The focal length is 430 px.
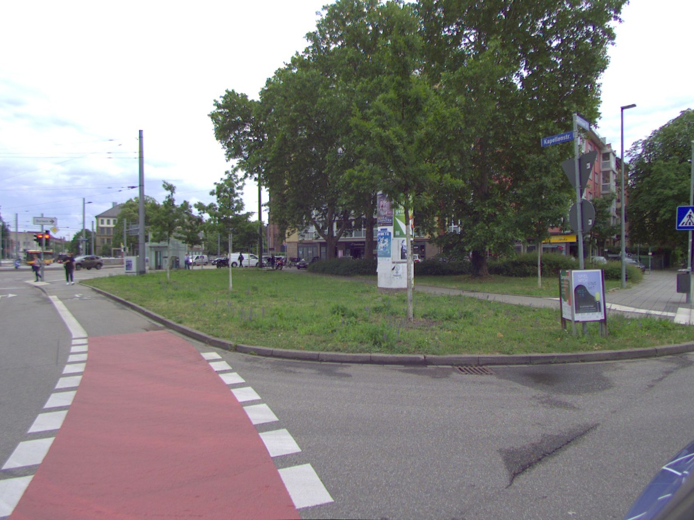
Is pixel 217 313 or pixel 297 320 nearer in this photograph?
pixel 297 320

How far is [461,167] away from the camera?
69.0 feet

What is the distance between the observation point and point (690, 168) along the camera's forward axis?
44123 millimetres

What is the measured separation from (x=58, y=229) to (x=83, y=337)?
26.2 metres

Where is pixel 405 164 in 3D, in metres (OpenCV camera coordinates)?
(1.18, -1.88, 8.82)

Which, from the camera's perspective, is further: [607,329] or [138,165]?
[138,165]

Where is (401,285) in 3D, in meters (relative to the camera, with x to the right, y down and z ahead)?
(1.95, 0.90, 15.80)

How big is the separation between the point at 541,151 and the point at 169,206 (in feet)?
66.1

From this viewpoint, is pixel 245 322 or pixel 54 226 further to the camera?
pixel 54 226

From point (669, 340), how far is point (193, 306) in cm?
1048

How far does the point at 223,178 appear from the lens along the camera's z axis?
666 inches

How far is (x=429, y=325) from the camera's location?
28.6ft

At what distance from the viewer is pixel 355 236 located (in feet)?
174

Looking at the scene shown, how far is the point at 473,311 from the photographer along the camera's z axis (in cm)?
1053

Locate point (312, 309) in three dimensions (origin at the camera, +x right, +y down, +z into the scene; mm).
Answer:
(-907, 1228, 11056)

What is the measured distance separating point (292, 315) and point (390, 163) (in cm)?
373

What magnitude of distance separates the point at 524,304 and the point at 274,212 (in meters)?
35.5

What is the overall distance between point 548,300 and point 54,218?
101 ft

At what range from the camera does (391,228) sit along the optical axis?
15.8m

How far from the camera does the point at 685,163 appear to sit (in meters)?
44.5

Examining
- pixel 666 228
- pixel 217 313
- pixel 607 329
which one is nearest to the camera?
pixel 607 329

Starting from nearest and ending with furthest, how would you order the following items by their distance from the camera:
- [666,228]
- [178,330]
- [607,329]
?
[607,329] < [178,330] < [666,228]

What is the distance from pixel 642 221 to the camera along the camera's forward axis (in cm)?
5020
